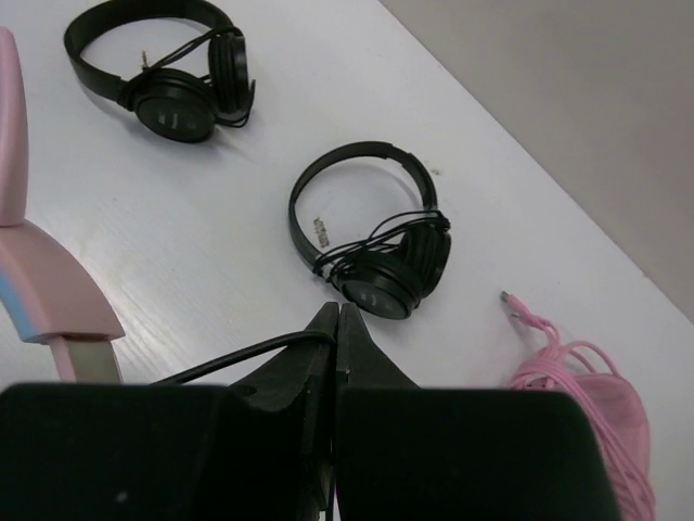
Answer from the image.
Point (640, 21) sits 39.6 cm from the camera.
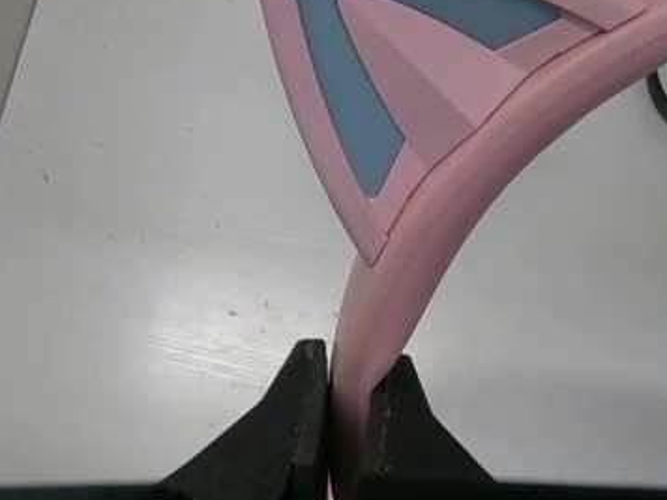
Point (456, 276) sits 54.0 cm from the camera.
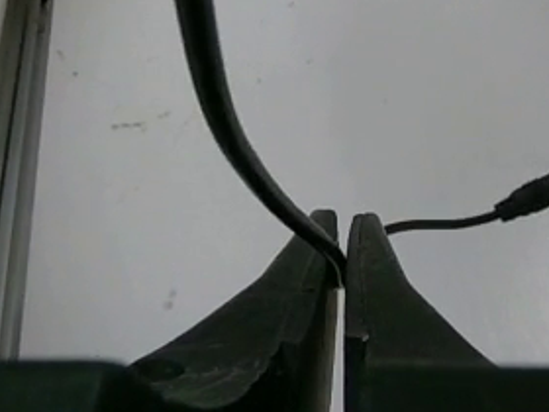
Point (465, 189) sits 28.9 cm from the camera.
